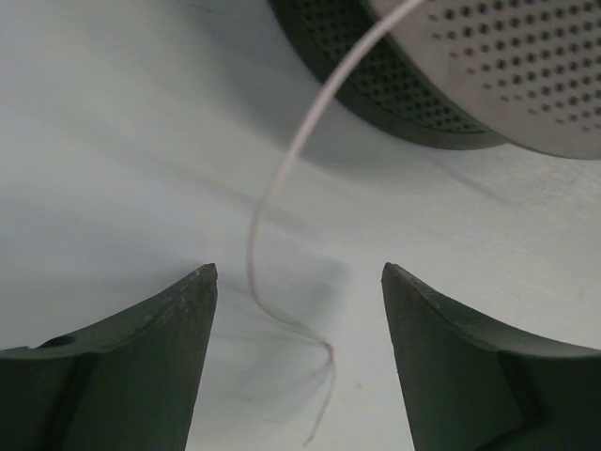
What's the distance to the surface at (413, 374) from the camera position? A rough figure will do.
Approximately 11 cm.
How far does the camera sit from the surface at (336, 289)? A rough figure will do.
Approximately 18 cm.
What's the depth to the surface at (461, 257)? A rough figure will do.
Approximately 19 cm.
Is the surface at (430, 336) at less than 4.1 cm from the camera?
No.
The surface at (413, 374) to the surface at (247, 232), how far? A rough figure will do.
Approximately 9 cm.
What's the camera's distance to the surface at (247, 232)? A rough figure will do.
Approximately 16 cm.
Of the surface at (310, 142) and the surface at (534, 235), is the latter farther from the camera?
Yes.
